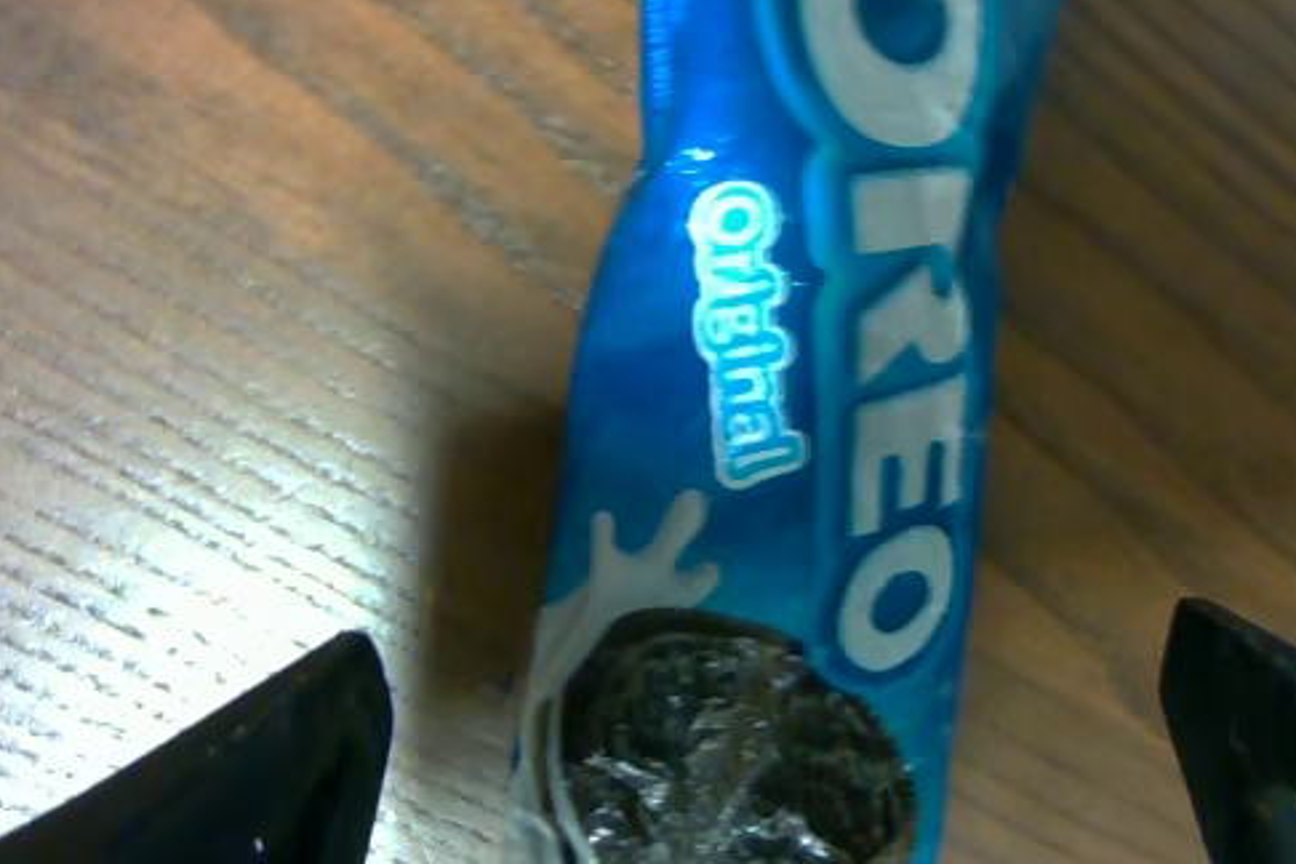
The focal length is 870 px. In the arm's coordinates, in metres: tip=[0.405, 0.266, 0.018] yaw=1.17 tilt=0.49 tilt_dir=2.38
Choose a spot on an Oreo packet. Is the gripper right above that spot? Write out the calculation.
Oreo packet: pixel (745, 668)
Spot straight below the gripper: (749, 695)
Gap right in the image ~ 0.000 m
Gap up in the image ~ 0.003 m
Image right, in the arm's axes = (cos(yaw), sin(yaw)) = (cos(1.17), sin(1.17)) = (0.390, 0.921)
Image up, in the arm's axes = (-sin(yaw), cos(yaw)) = (-0.921, 0.390)
Move = gap right * image right + gap up * image up = 0.000 * (0.390, 0.921) + 0.003 * (-0.921, 0.390) = (-0.003, 0.001) m
Goal = tip + move = (0.405, 0.266) + (-0.003, 0.001) = (0.402, 0.267) m
Length of the move = sqrt((-0.003)**2 + 0.001**2) = 0.003 m
Lined up (within 0.02 m)? 0.003 < 0.02, so yes
